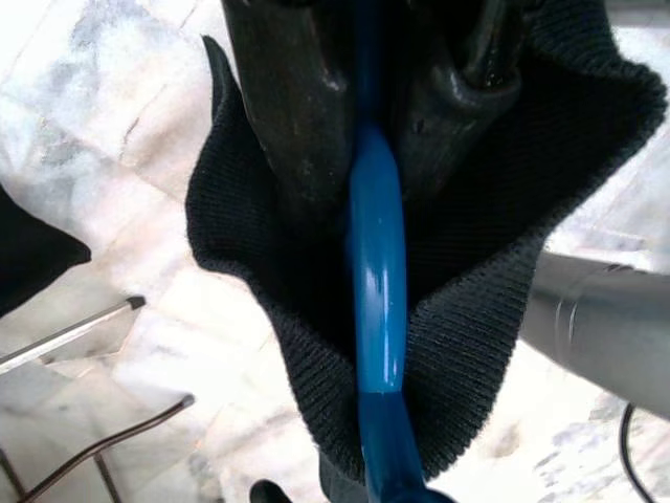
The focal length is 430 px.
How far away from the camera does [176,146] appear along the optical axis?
2.600ft

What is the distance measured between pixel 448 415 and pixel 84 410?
3.530 ft

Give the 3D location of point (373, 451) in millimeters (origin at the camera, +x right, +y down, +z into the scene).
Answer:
(6, 34, 70)

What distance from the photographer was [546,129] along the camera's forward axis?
6.9 cm

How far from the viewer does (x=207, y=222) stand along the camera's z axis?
0.253ft

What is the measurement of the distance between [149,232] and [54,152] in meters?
0.214

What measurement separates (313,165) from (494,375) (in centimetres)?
5.3

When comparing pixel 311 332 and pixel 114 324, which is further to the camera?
pixel 114 324

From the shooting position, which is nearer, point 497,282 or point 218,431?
point 497,282

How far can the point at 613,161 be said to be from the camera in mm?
62

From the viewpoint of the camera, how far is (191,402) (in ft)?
3.070

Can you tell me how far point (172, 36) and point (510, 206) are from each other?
790 mm

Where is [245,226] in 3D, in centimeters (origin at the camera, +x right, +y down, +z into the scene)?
(-1.7, -0.4, 8.0)

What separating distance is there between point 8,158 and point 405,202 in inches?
36.21

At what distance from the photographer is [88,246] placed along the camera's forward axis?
2.761ft

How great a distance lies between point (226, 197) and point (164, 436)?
1.020 metres

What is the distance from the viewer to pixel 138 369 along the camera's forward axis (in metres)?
0.925

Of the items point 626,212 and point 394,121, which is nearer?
point 394,121

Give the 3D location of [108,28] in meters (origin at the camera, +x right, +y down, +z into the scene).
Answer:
(-0.377, -0.359, 0.699)

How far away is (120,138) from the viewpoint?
0.784 m

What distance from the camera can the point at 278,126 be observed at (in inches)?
2.33
